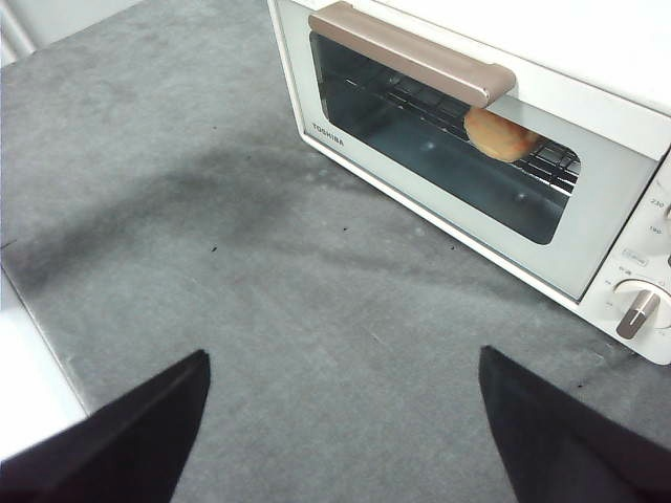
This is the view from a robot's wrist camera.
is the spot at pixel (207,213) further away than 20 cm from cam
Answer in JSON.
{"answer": true}
